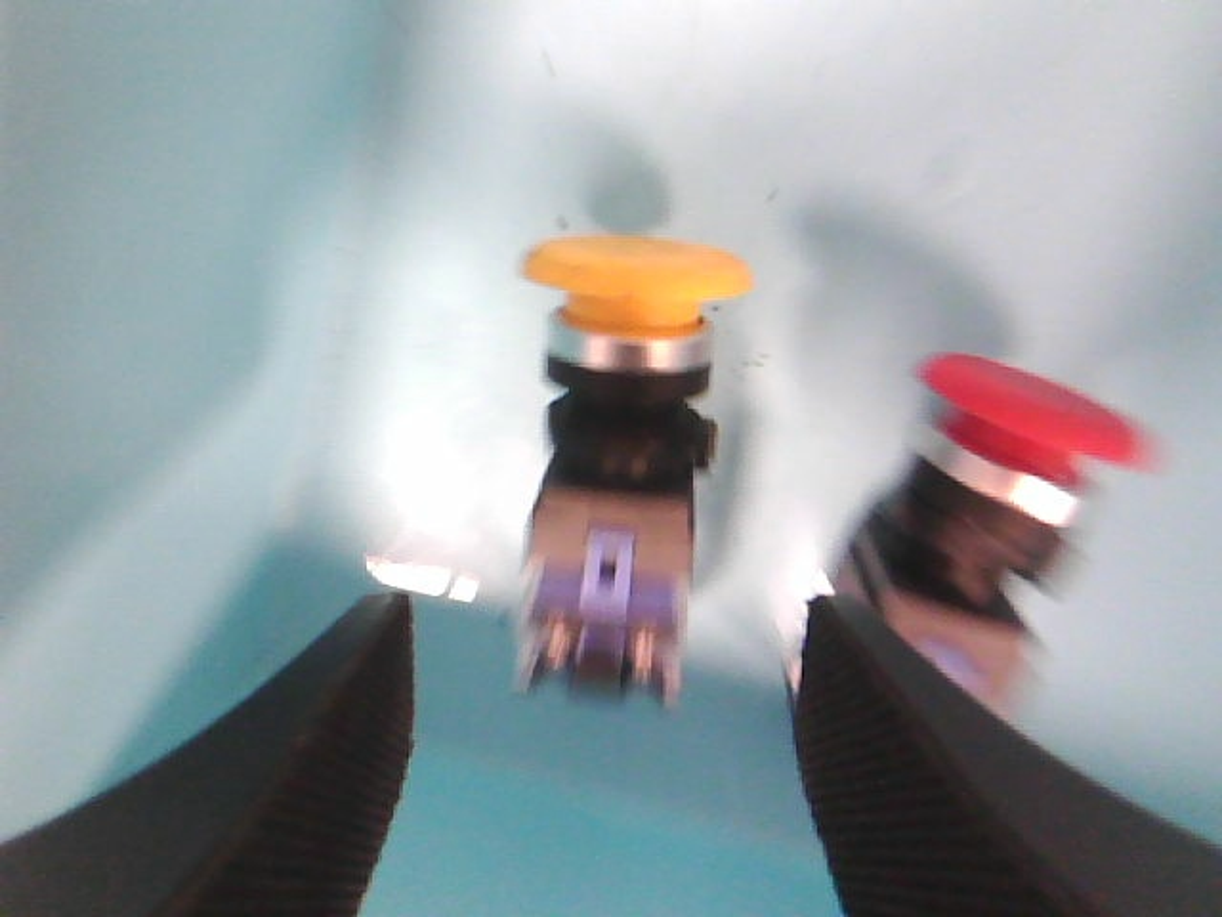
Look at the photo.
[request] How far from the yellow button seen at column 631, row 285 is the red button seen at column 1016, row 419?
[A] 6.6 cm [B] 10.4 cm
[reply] A
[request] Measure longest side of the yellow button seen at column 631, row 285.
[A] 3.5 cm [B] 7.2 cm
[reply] A
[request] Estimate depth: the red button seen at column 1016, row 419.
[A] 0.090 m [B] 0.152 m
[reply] B
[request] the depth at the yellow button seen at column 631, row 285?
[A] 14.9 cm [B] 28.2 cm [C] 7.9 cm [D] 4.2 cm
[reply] A
